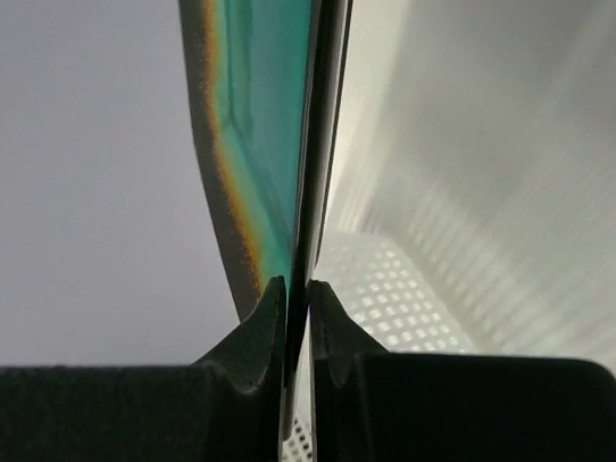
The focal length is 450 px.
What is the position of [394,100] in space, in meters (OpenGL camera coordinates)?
(0.068, 0.102, -0.349)

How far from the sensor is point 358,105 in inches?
15.50

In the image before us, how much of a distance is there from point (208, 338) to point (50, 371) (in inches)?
34.19

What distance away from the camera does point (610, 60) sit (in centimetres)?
20.4

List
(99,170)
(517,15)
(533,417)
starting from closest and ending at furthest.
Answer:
1. (533,417)
2. (517,15)
3. (99,170)

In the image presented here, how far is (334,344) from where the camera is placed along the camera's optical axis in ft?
0.30

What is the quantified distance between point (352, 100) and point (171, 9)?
18.4cm

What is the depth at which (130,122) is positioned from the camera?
46.1 cm

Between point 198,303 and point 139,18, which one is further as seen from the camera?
point 198,303

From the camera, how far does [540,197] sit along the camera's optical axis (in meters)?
0.25

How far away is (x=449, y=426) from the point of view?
32 millimetres

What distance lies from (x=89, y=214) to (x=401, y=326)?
391 mm

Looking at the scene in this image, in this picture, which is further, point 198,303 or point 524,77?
point 198,303

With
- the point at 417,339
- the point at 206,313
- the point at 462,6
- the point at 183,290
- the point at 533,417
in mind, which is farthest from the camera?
the point at 206,313

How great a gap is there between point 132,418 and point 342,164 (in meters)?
0.41

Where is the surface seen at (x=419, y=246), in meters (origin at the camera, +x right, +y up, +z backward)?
(0.088, -0.012, -0.355)

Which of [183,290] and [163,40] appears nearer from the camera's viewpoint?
[163,40]

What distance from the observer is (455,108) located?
0.964 ft

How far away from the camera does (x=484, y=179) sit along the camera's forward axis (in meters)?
0.28

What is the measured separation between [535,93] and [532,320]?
0.437 feet

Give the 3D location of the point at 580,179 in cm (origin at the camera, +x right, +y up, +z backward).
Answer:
(13.9, 2.7, -22.9)

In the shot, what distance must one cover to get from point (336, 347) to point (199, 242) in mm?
582

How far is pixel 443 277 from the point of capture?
0.34m
